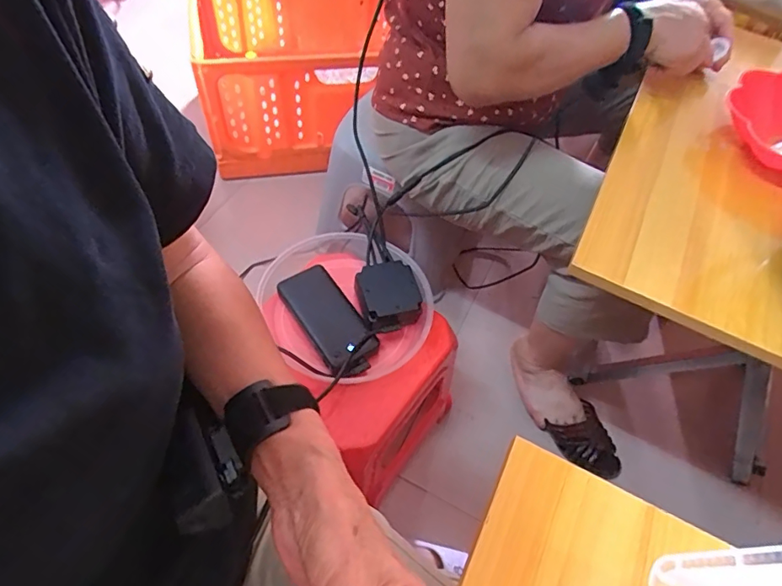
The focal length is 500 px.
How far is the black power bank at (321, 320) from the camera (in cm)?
67.4
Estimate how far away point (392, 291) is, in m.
0.66
